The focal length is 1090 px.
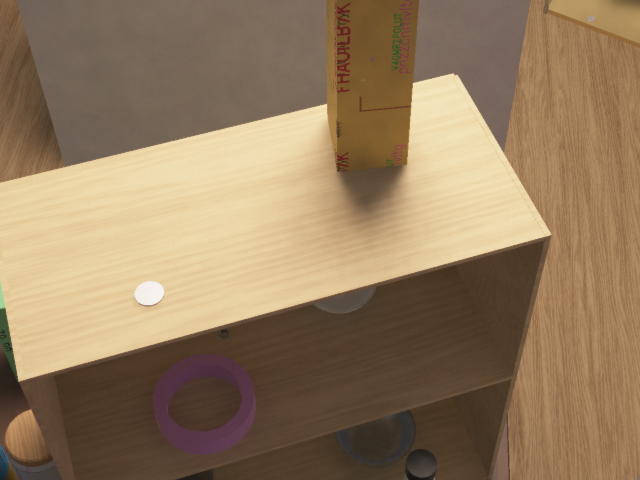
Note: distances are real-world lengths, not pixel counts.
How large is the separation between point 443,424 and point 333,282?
0.49m

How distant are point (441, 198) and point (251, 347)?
0.29 m

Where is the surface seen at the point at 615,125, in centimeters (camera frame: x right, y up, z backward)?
(70.2, 27.2, -259.3)

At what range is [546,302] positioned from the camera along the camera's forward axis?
7.479 feet

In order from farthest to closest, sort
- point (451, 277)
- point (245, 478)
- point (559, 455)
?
1. point (559, 455)
2. point (245, 478)
3. point (451, 277)

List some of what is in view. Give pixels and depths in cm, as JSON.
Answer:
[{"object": "bowl", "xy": [379, 440], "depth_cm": 131.4}]

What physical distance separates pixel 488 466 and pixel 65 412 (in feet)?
1.62

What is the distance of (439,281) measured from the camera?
118.3cm

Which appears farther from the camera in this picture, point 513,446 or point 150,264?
point 513,446

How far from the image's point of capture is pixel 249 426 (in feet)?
3.52

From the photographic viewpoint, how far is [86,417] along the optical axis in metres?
1.08

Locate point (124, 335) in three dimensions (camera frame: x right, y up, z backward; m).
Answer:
(-0.156, -0.076, -0.872)

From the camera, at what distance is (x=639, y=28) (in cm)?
278.5

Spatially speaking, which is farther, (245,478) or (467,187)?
(245,478)

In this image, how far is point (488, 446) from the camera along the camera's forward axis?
125.2 centimetres

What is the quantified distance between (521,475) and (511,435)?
0.08 metres

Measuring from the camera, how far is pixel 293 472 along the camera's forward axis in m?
1.29

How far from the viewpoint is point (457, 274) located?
46.78 inches
